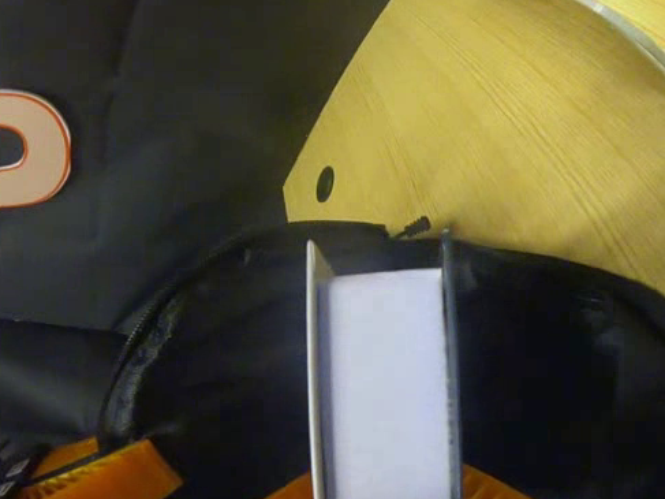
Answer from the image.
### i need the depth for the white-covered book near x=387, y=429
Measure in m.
0.104 meters

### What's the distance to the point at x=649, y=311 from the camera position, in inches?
6.9 inches

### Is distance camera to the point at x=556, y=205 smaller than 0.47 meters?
Yes

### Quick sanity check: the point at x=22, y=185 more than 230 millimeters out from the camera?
Yes

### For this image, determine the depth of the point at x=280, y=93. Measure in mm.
586 millimeters

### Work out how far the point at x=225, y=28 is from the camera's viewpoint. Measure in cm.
46.6 centimeters

